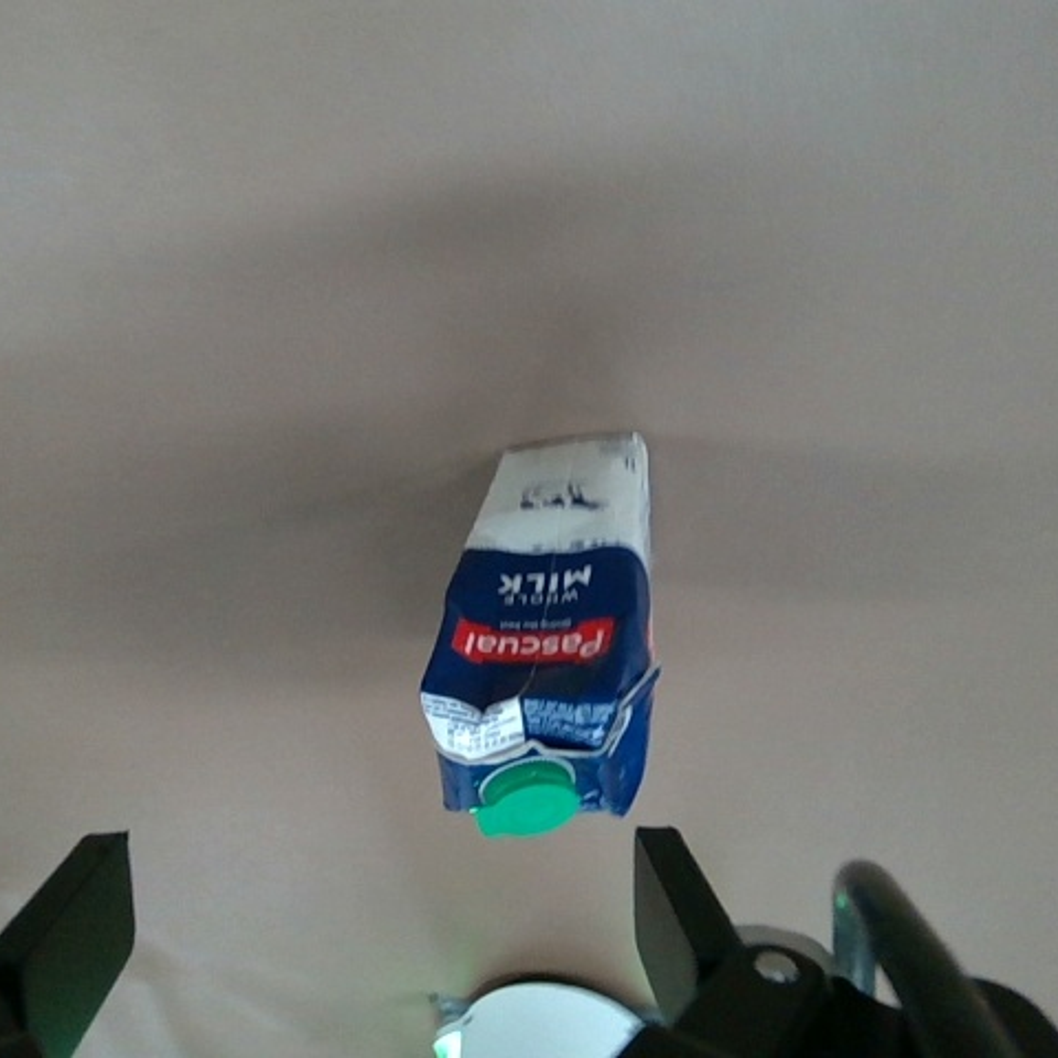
Input: the milk carton, width
Roughly is fine.
Output: About 7 cm, judging by the image.
Input: Would the green cap make it through a 2 cm-wide passage? (yes/no)
Output: No.
Input: Let me know the depth of the green cap. Roughly is fine.
Output: It's about 28 cm away.
